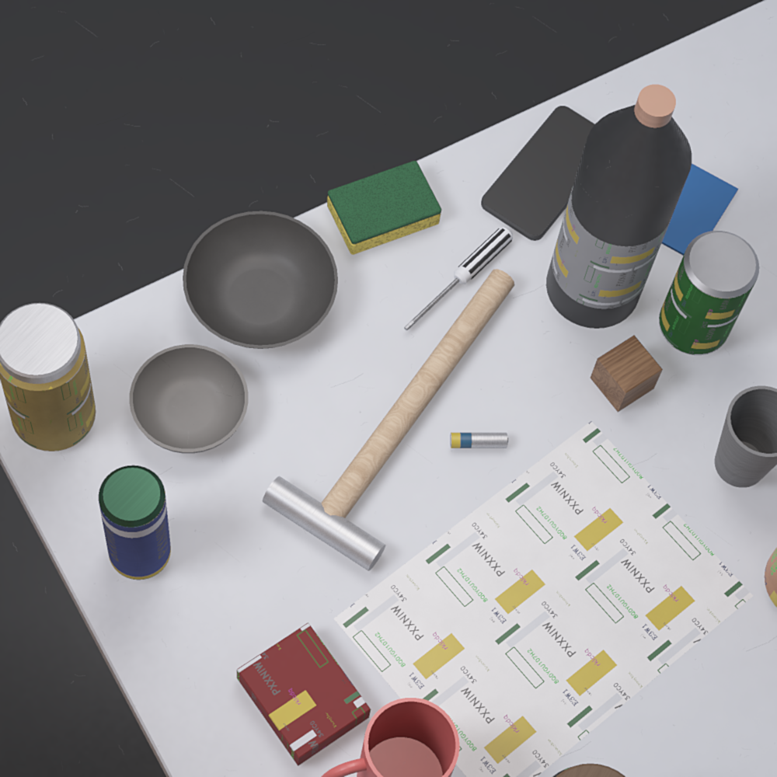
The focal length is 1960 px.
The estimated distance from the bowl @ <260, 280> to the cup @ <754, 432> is 46cm.
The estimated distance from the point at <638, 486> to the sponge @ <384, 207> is 35cm.
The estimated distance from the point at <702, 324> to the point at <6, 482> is 100cm.
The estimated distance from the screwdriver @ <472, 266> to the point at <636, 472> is 24cm.
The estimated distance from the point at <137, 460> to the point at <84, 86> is 104cm.
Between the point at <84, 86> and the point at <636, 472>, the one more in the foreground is the point at <636, 472>.
